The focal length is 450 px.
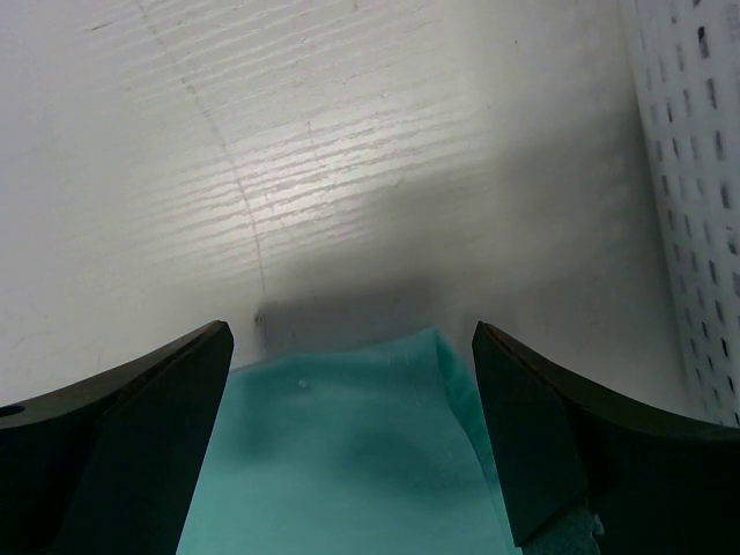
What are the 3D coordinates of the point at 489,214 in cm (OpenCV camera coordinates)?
(4.2, -2.5, 16.1)

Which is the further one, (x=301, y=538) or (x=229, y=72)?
(x=301, y=538)

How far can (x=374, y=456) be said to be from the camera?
0.178 meters

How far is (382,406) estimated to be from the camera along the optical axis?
17.5 centimetres

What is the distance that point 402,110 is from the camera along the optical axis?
6.13 inches

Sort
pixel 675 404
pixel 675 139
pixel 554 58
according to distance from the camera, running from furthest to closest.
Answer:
pixel 675 404, pixel 554 58, pixel 675 139

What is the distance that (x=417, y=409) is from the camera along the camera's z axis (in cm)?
17.5

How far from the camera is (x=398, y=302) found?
168mm

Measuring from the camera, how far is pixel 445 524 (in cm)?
18.3

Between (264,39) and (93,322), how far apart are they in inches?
4.81

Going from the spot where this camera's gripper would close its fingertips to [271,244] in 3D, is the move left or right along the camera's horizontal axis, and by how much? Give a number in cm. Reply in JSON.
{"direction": "left", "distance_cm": 3.0}

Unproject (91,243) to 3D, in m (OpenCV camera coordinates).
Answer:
(-0.104, -0.015, 0.167)

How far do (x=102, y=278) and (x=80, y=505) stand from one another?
0.384 feet

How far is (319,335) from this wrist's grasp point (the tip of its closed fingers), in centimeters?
2.6

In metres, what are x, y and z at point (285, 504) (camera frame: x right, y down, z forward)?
(-0.035, 0.090, 0.184)

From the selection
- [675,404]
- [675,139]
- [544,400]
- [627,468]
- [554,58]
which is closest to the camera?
[627,468]

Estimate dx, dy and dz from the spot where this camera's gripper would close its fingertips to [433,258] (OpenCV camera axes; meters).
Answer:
(0.029, -0.026, 0.015)

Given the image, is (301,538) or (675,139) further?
(301,538)

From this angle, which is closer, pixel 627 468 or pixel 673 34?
pixel 627 468

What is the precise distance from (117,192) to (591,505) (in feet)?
0.564

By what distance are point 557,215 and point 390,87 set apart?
0.074 meters

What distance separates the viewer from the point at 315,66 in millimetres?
154

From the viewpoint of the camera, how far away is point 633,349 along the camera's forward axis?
0.552 feet

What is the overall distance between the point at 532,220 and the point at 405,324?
0.194 feet

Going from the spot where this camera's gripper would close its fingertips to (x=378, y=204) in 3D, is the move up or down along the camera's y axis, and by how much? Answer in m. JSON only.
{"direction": "up", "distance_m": 0.045}

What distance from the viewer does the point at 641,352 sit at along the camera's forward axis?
0.168 meters

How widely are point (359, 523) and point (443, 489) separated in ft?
0.124
